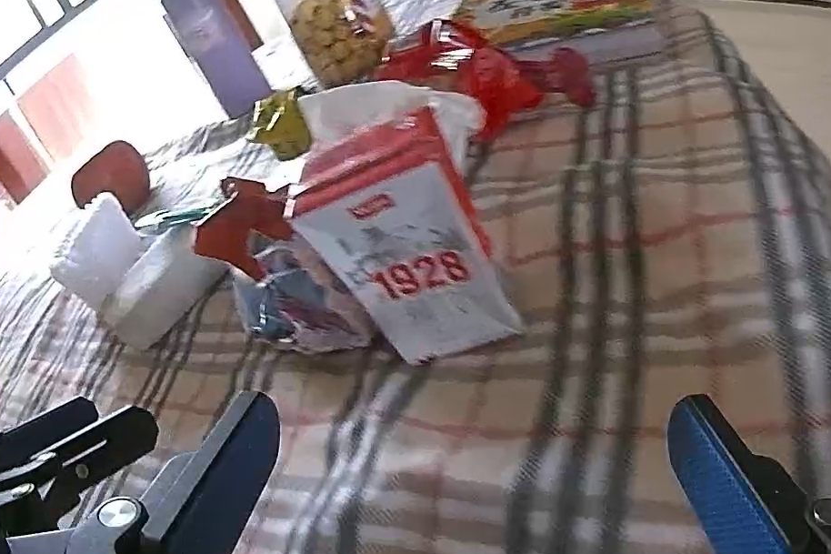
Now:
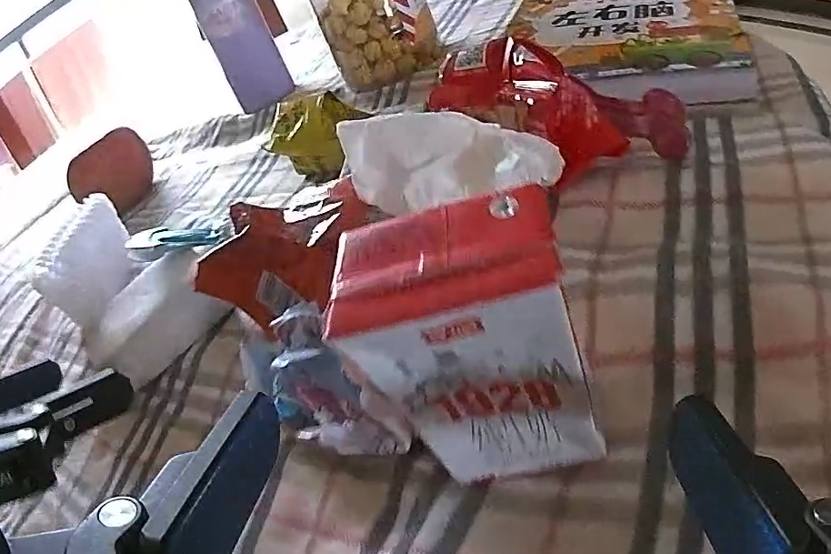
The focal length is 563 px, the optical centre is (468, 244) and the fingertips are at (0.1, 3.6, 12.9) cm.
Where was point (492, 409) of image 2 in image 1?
[419, 285]
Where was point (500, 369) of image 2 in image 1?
[416, 244]
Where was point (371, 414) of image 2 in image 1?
[334, 312]
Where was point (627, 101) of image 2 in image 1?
[541, 62]
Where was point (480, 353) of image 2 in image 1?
[396, 227]
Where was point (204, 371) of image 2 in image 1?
[206, 323]
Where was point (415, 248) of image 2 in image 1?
[345, 156]
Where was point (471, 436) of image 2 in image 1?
[409, 315]
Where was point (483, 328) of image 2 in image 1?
[391, 202]
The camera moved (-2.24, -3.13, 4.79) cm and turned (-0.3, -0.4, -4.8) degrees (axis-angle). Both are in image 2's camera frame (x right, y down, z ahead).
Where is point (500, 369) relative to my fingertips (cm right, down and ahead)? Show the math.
Match in image 1: (416, 244)
Lens distortion: small
With the camera's turn undone = (416, 244) rotated by (0.3, 0.4, 4.8) degrees = (420, 237)
Parallax in y = 237 − 369 = -132 px
Pixels from centre = 237 − 244 = -7 px
Depth = (focal length × move down − pixels from centre × move ahead) ÷ parallax = (563 × (-3.13) − (-7) × 4.79) ÷ (-132) = (-1762.19 − (-33.53)) ÷ (-132) = -1728.66 ÷ (-132) = 13.1 cm
Right of the camera = (x − centre x) × depth ÷ focal length = (500 − 468) × 13.1 ÷ 563 = 0.7 cm
Down from the camera = (y − centre y) × depth ÷ focal length = (369 − 244) × 13.1 ÷ 563 = 2.9 cm
From the fingertips = (right, down, depth) − fingertips = (0.7, 2.9, 13.1) − (0.1, 3.6, 12.9) = (0.6, -0.7, 0.2) cm
Between the fingers? yes
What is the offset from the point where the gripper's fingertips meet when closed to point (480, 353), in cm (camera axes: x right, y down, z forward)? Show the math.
Match in image 1: (396, 227)
Lens distortion: small
With the camera's turn undone = (396, 227) rotated by (0.3, 0.4, 4.8) degrees = (402, 218)
Parallax in y = 218 − 353 = -135 px
Pixels from centre = 218 − 244 = -26 px
Depth = (focal length × move down − pixels from centre × move ahead) ÷ parallax = (563 × (-3.13) − (-26) × 4.79) ÷ (-135) = (-1762.19 − (-124.54)) ÷ (-135) = -1637.65 ÷ (-135) = 12.1 cm
Right of the camera = (x − centre x) × depth ÷ focal length = (480 − 468) × 12.1 ÷ 563 = 0.3 cm
Down from the camera = (y − centre y) × depth ÷ focal length = (353 − 244) × 12.1 ÷ 563 = 2.3 cm
From the fingertips = (right, down, depth) − fingertips = (0.3, 2.3, 12.1) − (0.1, 3.6, 12.9) = (0.2, -1.3, -0.8) cm
Between the fingers? maybe
